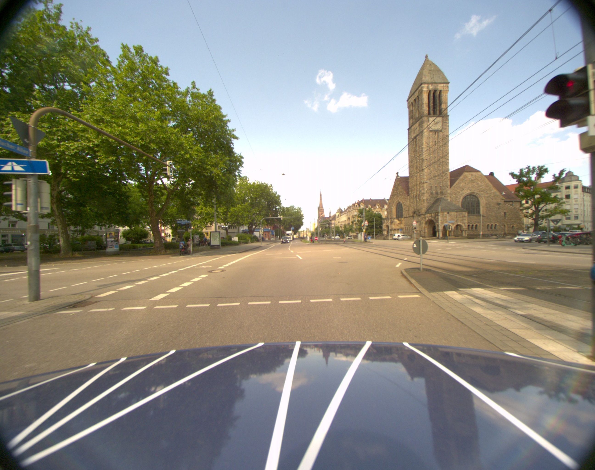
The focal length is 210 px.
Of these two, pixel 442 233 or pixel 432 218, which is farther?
pixel 432 218

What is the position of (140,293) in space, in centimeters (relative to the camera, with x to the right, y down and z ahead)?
(-499, 177, 658)

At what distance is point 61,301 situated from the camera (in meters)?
6.04

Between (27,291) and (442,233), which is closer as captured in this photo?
(27,291)

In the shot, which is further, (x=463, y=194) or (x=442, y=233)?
(x=463, y=194)

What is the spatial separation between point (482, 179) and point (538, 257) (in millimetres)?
58650

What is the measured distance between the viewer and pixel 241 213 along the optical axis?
5724cm

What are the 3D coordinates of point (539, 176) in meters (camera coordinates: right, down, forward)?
(79.09, -19.93, 68.68)

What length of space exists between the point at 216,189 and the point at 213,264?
535 inches

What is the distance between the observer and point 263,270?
989 centimetres

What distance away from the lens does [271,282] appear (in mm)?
7509

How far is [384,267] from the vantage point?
9.86 meters

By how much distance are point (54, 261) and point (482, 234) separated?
266ft

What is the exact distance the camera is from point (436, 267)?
9.69m

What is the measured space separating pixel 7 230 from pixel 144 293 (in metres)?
71.8

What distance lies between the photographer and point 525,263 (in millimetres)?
10446

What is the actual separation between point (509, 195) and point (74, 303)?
90038 mm

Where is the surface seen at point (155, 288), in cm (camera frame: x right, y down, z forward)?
(-491, 175, 718)

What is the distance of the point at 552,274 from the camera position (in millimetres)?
7622

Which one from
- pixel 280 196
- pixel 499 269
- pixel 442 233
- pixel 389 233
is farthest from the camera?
pixel 280 196

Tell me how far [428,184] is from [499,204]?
21.4 meters

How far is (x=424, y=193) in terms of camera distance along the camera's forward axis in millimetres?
54913

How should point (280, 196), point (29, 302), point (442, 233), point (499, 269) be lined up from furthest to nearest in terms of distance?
point (280, 196) > point (442, 233) > point (499, 269) > point (29, 302)
